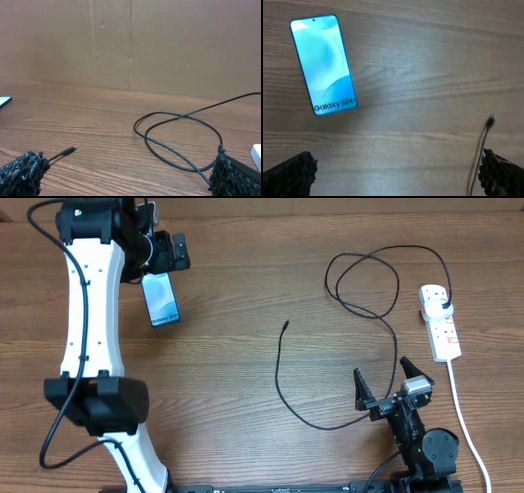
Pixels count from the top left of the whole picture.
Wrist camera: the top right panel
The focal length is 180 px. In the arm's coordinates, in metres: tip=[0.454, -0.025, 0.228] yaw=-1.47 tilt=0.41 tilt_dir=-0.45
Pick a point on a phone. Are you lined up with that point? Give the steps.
Phone: pixel (323, 64)
Spot straight below the gripper: (370, 102)
Offset right in the picture ≈ -0.077 m
Offset up in the picture ≈ 0.066 m
Picture right, in the arm's axes = (cos(yaw), sin(yaw)) = (cos(-1.47), sin(-1.47)) = (0.101, -0.995)
Picture up, in the arm's axes = (-sin(yaw), cos(yaw)) = (0.995, 0.101)
Move = offset right × picture right + offset up × picture up = -0.077 × (0.101, -0.995) + 0.066 × (0.995, 0.101) = (0.058, 0.083) m
New position = tip + move = (0.454, -0.025) + (0.058, 0.083) = (0.512, 0.058) m
Length of the move = √(0.058² + 0.083²) = 0.101 m
Lined up (within 0.02 m)? 0.101 ≥ 0.02, so no
